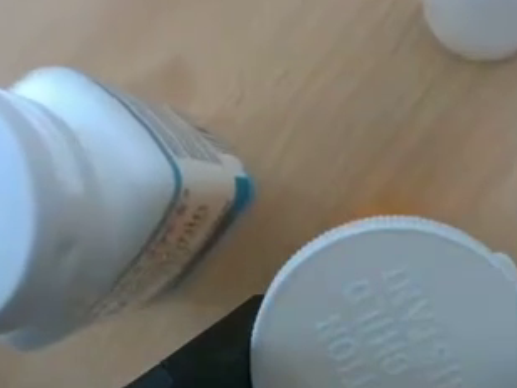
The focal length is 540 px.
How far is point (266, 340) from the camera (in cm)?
8.3
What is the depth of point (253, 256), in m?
0.156
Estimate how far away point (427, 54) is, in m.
0.146
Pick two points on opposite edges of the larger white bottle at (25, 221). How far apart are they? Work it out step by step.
Physical size ≈ 4.8 cm
Edges: (19, 80), (32, 347)
Apparent size = √((32 - 19)² + (347 - 80)²) = 267 px
